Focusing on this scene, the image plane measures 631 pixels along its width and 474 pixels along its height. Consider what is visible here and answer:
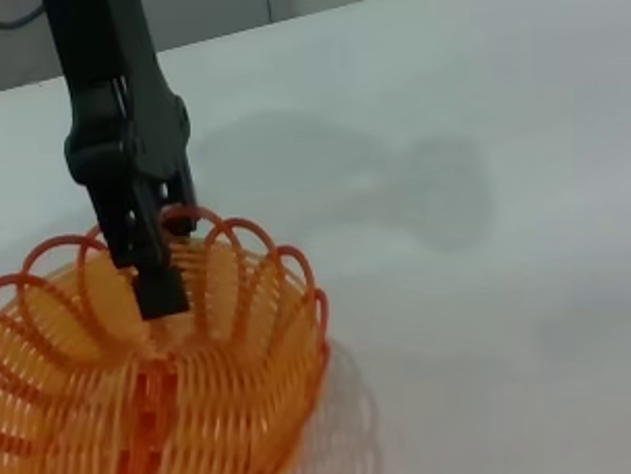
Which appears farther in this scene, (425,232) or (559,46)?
(559,46)

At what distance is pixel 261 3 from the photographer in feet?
6.887

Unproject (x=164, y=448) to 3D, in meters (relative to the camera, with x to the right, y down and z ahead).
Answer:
(-0.051, 0.071, 0.420)

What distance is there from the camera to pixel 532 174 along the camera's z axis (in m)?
0.618

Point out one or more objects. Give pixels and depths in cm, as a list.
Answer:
- basket [123, 433]: 42.9 cm

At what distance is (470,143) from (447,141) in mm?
12

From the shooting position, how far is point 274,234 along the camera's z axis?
592 millimetres

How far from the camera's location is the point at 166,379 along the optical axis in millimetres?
446

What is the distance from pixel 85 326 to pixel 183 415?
0.061m

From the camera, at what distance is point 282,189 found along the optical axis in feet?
2.056

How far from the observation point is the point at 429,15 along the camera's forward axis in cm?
79.5

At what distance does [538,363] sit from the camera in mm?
497

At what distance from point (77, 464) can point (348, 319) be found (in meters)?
0.150

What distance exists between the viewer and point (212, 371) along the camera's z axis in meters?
0.450

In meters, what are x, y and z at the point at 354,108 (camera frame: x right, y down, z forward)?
(0.022, -0.071, 0.694)

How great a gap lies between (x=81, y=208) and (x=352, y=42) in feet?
0.747

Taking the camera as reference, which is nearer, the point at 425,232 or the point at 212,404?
the point at 212,404
